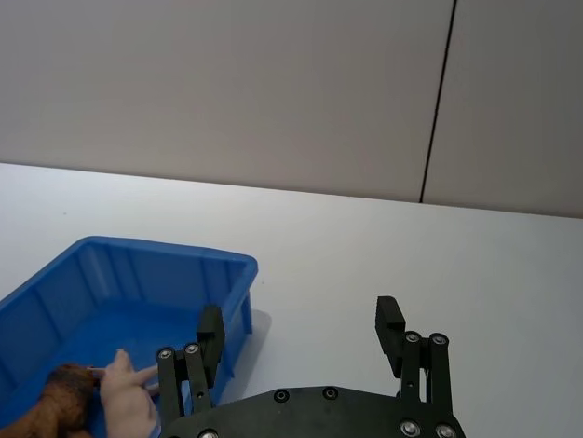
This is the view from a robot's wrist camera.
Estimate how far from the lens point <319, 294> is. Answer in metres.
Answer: around 0.378 m
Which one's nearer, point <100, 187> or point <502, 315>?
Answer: point <502, 315>
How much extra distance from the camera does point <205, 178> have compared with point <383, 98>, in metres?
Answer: around 0.130 m
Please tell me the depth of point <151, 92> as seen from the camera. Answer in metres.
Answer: around 0.546 m
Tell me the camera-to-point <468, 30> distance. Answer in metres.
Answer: around 0.416 m
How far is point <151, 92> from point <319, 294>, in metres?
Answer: around 0.396 m
